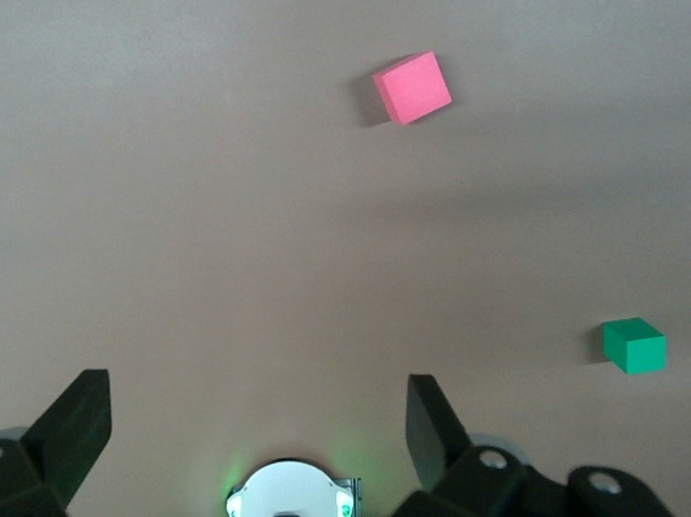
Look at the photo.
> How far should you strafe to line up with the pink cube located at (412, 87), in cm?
Right 14.0 centimetres.
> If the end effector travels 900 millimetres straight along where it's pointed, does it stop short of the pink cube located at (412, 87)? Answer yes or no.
No.
